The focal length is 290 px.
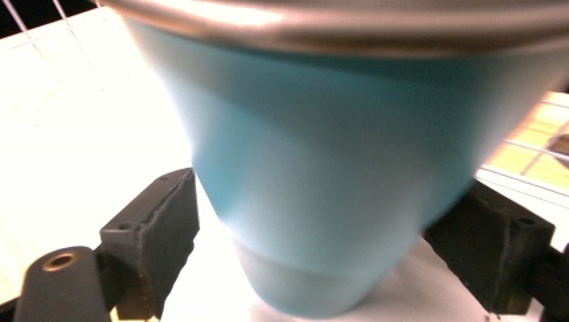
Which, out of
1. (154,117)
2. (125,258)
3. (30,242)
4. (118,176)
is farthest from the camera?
(154,117)

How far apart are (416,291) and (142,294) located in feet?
0.361

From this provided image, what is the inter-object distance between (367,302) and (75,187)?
0.547ft

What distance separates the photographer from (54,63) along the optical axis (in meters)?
0.283

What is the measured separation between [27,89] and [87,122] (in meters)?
0.099

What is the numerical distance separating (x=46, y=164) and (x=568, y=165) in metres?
0.332

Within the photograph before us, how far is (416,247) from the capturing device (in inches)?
5.44

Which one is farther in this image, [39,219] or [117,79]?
[117,79]

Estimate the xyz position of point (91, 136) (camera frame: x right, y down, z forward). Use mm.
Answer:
(-131, -17, 197)

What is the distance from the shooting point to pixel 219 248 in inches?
5.50

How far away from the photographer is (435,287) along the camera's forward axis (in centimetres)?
12.6

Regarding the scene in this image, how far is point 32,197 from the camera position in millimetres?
162

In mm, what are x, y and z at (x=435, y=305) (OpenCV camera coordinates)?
(63, 60, 121)

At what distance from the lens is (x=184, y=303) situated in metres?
0.121

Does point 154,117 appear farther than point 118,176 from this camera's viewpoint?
Yes

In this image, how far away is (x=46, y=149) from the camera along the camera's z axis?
0.187 m

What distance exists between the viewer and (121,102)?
0.226 meters

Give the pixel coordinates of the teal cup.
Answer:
(322,167)
